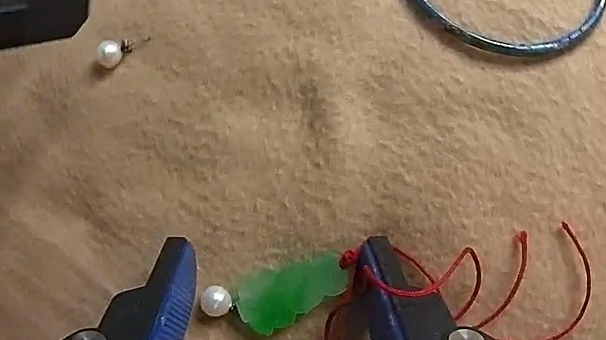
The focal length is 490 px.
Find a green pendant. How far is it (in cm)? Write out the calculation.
Location: (271, 299)
Edges: (239, 314), (339, 267)
Apparent span = √((339 - 239)² + (314 - 267)²) = 110 px
True span ≈ 2.9 cm
Depth = focal length × true span / apparent span = 490 × 2.9 / 110 = 12.9 cm
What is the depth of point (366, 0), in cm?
14.0
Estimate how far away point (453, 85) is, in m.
0.13
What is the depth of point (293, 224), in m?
0.13
